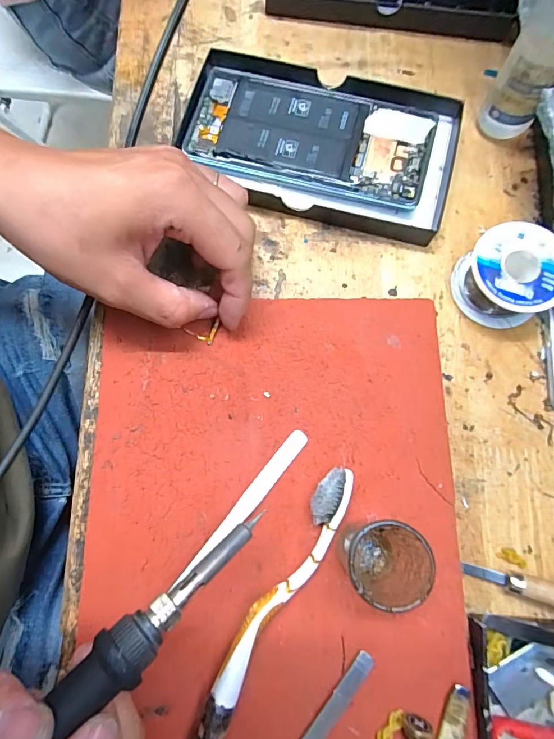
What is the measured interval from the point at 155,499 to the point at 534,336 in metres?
0.246

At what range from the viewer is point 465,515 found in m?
0.235

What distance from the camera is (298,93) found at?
287 millimetres

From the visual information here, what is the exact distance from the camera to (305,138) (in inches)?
10.92

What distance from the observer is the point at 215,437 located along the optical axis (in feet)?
0.766

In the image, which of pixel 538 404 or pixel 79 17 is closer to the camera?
pixel 538 404

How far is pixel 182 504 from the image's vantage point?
22.3 centimetres

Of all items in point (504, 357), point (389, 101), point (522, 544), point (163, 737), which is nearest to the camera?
point (163, 737)

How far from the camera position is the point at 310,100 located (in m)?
0.284

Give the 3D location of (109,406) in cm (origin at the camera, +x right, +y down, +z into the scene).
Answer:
(-10.0, 2.2, 23.3)

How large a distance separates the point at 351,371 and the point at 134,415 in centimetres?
13.1

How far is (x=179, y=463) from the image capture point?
0.749 feet

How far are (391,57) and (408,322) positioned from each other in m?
0.204

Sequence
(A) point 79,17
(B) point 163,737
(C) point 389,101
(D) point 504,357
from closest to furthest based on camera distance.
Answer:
(B) point 163,737
(D) point 504,357
(C) point 389,101
(A) point 79,17

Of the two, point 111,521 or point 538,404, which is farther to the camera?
point 538,404

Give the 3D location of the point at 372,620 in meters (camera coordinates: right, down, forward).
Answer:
(0.049, 0.131, 0.213)

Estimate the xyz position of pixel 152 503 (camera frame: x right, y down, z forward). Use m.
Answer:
(-0.071, 0.076, 0.221)

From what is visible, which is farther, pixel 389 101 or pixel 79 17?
pixel 79 17

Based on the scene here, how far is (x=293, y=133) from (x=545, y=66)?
14.1 cm

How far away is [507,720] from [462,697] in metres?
0.022

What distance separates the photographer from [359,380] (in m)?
0.248

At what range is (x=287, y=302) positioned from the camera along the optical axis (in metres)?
0.259

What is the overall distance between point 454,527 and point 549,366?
0.113m
